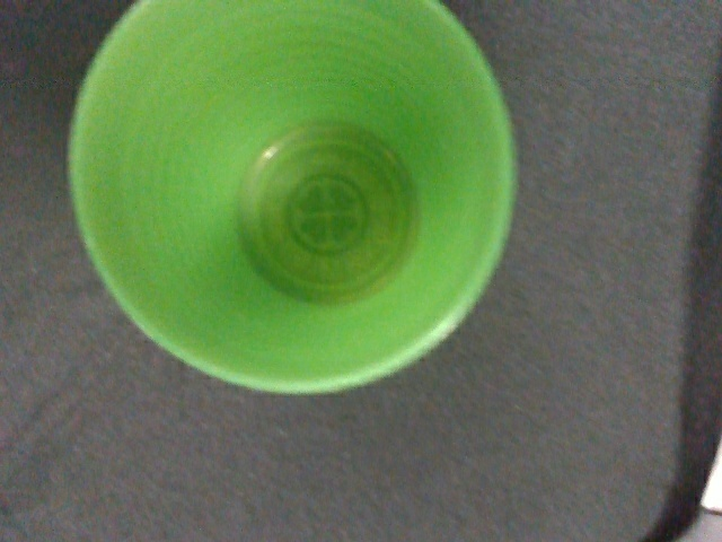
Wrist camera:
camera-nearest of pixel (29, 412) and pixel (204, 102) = pixel (204, 102)
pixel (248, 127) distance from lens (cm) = 18.4
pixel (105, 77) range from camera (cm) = 12.2
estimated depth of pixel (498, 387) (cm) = 20.2
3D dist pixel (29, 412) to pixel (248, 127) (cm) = 10.8
